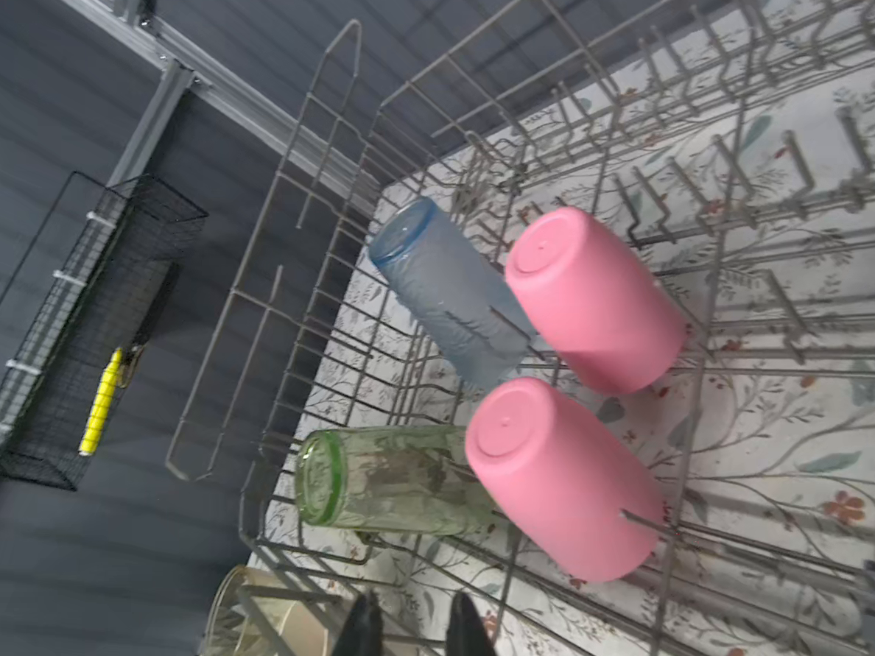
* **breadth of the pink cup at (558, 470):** 2.7 inches
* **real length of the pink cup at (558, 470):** 4.7 inches
